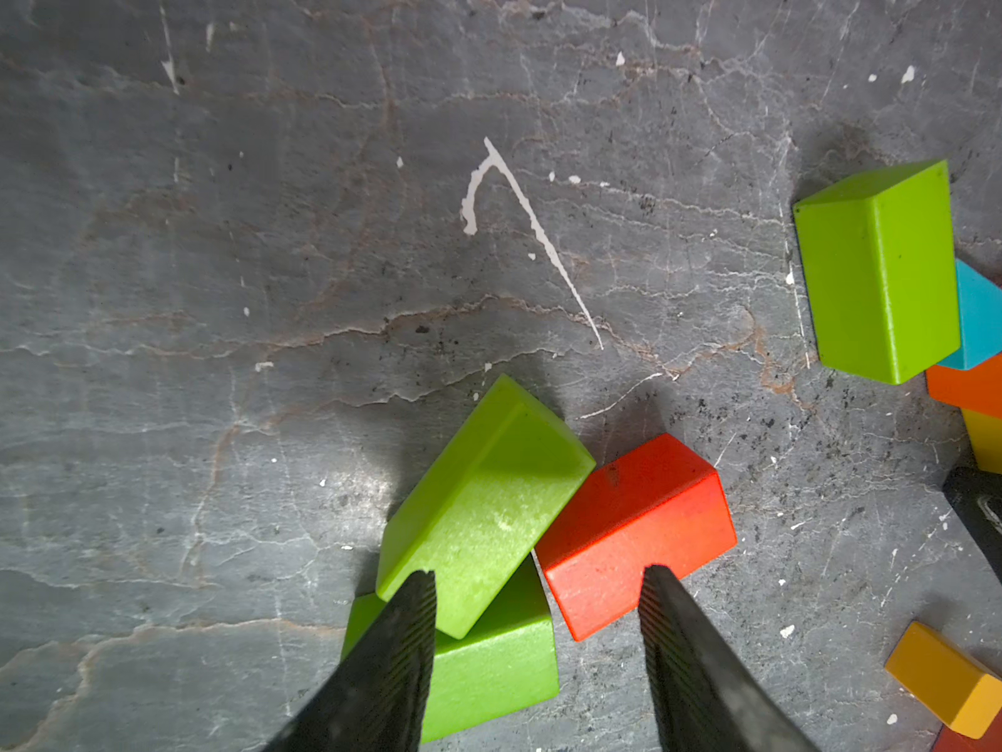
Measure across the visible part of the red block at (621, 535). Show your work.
Actual size ≈ 5.8 cm
Endpoints: (547, 581), (718, 476)
Size in pixels = sqrt((718 - 547)^2 + (581 - 476)^2) = 201 px
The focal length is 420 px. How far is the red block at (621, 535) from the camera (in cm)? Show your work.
Distance = focal length * actual size / size in pixels = 420 * 5.8 / 201 = 12.1 cm
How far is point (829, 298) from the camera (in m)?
0.148
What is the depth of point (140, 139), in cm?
10.1
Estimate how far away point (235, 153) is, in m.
0.106
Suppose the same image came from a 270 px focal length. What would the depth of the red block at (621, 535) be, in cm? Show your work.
Distance = focal length * actual size / size in pixels = 270 * 5.8 / 201 = 7.8 cm
